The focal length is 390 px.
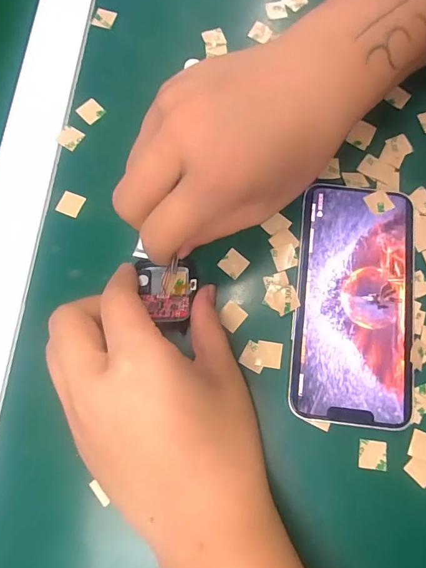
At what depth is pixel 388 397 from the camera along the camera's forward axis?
21.7 centimetres

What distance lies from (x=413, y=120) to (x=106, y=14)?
238 mm

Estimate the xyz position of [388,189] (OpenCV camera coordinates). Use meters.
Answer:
(0.118, -0.062, 0.252)

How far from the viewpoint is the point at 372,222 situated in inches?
9.52

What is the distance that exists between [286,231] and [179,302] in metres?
0.083

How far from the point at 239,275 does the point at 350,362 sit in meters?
0.084

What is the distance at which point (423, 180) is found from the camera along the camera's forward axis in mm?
254

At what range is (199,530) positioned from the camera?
0.549 ft

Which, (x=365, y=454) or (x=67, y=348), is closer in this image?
(x=67, y=348)

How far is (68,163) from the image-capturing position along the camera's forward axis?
0.894 feet

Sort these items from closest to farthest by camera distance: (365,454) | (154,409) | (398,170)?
(154,409) → (365,454) → (398,170)

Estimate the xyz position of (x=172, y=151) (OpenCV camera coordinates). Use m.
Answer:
(-0.016, -0.055, 0.166)

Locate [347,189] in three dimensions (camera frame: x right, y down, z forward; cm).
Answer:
(8.8, -6.1, 24.8)

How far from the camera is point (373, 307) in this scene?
22.9 centimetres

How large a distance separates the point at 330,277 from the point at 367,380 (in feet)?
0.209

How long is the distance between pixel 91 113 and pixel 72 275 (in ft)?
0.381

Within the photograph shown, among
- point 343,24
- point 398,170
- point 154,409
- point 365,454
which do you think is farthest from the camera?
point 398,170

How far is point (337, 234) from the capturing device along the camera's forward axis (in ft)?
0.792

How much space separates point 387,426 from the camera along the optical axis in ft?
0.701

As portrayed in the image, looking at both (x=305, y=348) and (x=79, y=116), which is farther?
(x=79, y=116)

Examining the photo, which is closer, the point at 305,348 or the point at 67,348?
the point at 67,348

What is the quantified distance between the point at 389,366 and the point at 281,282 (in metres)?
0.080

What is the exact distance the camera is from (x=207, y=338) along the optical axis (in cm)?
21.2
